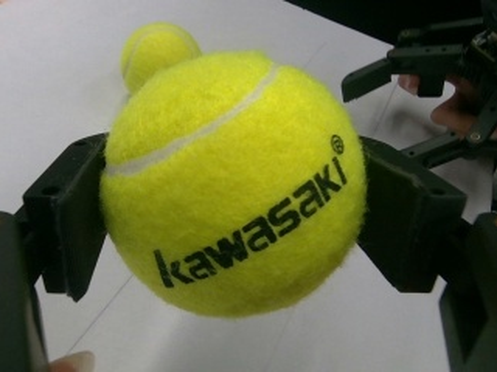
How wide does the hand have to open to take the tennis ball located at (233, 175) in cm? 5.5 centimetres or so.
